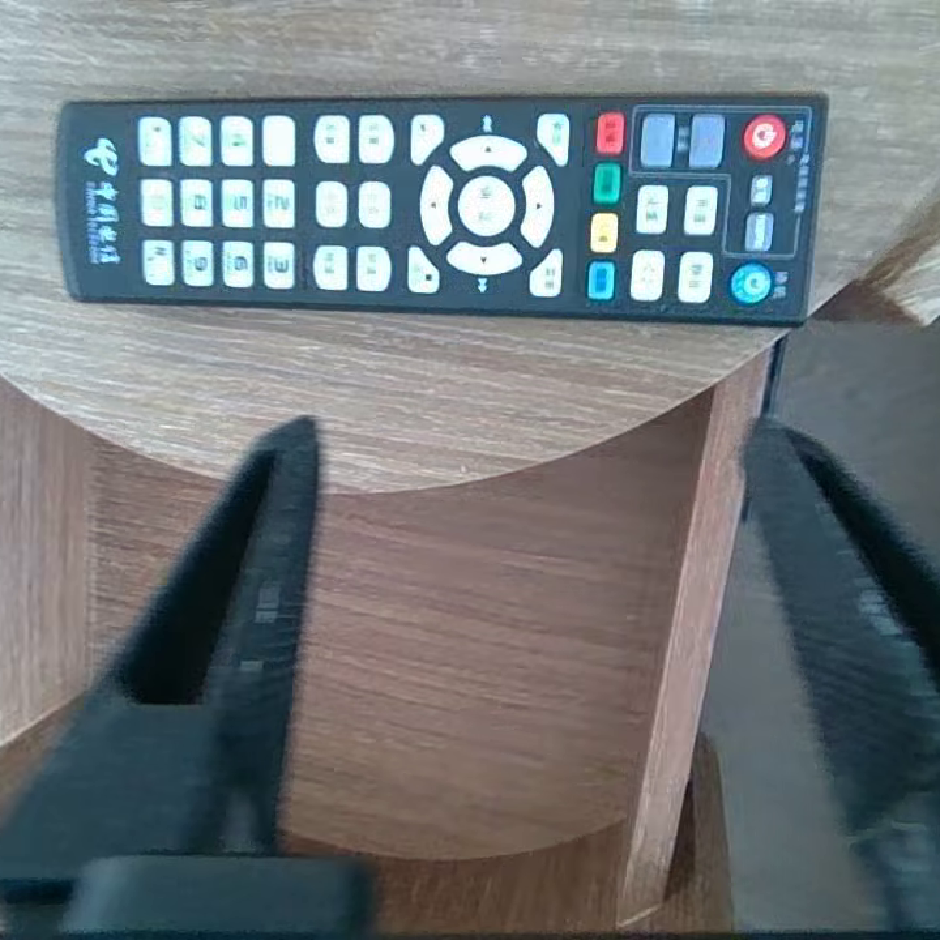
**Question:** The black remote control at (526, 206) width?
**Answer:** roughly 4.8cm

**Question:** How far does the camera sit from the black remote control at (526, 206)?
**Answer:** roughly 19.2cm

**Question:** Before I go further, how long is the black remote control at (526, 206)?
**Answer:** roughly 18.8cm

